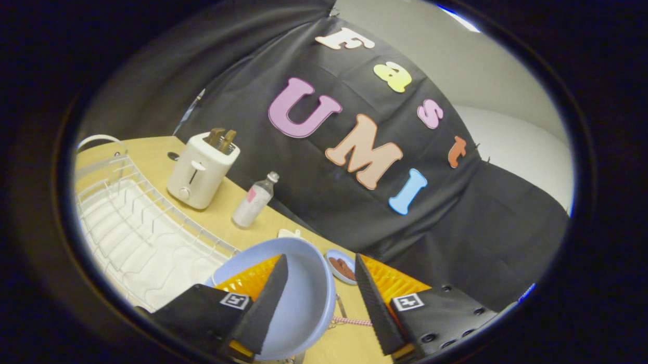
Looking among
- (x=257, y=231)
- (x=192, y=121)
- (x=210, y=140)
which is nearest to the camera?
(x=210, y=140)

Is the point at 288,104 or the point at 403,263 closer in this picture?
the point at 288,104

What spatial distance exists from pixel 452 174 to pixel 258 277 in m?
1.376

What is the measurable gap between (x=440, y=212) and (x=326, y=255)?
3.113 feet

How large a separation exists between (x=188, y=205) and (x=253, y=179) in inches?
17.47

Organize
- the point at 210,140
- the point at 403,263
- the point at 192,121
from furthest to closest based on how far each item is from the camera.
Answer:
1. the point at 403,263
2. the point at 192,121
3. the point at 210,140

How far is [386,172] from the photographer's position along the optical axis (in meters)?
0.891

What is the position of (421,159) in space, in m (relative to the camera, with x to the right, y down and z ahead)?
(0.607, -0.165, 0.930)

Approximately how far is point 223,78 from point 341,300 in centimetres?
120.2

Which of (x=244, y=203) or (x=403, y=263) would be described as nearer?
(x=244, y=203)

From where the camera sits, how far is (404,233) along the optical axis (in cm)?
97.5

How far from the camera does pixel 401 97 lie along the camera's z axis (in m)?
0.834

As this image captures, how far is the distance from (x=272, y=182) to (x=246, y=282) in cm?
35.8

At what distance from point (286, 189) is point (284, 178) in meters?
0.062

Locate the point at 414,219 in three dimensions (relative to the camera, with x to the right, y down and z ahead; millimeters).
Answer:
(573, 269, 951)

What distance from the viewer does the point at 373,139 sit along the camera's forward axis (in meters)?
0.842

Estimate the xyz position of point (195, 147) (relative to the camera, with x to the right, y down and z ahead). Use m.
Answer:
(-0.292, -0.093, 0.299)

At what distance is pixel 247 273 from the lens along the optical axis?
0.100 meters

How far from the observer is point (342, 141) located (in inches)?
32.00

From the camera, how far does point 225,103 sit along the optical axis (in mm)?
660

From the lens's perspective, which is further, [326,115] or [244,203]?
[326,115]

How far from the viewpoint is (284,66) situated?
0.674 metres

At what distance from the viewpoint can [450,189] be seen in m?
1.008
